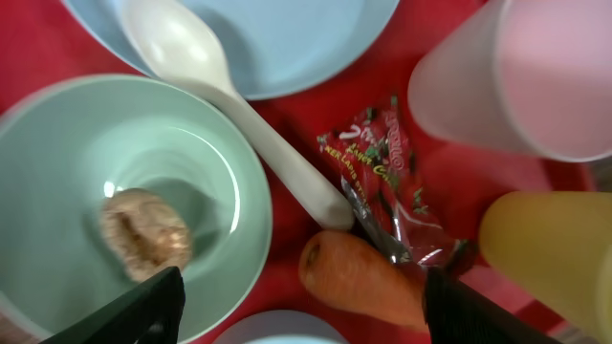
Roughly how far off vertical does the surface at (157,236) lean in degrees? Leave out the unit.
82
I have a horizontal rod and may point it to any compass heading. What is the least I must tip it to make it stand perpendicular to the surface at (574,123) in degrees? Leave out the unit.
88
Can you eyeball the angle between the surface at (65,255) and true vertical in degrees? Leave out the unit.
24
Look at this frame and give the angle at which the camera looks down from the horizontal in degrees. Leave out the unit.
81
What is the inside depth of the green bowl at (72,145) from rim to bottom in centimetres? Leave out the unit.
4
